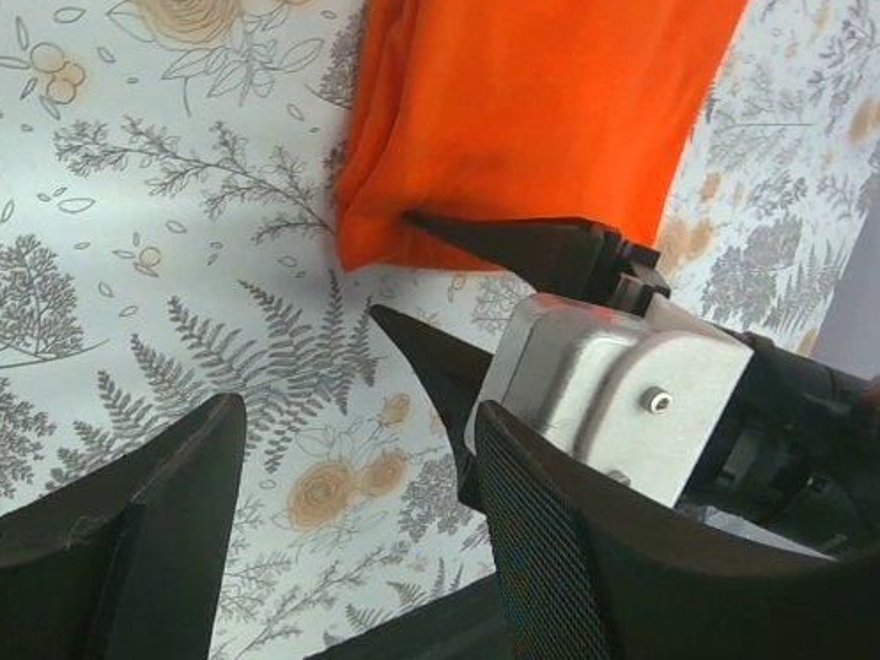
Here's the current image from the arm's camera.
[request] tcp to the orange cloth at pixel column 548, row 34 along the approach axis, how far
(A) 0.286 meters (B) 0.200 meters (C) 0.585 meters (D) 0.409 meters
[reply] B
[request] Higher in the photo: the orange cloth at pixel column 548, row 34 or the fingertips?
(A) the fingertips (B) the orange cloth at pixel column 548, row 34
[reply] B
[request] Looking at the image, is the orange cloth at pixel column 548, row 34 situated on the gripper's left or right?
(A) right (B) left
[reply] A
